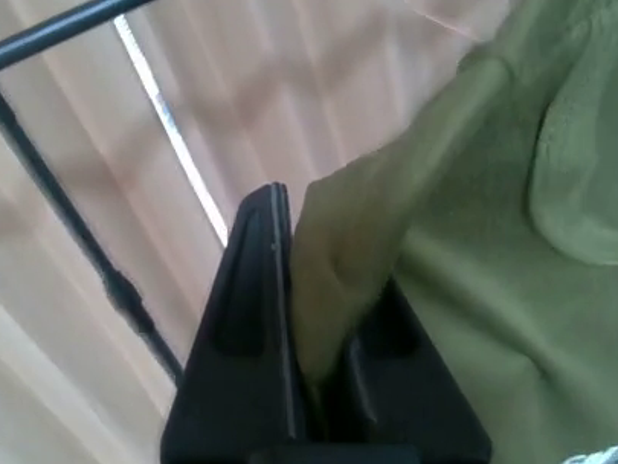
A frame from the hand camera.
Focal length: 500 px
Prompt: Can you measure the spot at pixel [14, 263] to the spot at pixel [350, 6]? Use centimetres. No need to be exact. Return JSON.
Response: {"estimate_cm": 69}

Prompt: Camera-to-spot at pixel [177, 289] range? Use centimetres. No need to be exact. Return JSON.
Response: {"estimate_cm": 90}

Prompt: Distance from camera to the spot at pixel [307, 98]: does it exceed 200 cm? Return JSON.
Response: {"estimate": false}

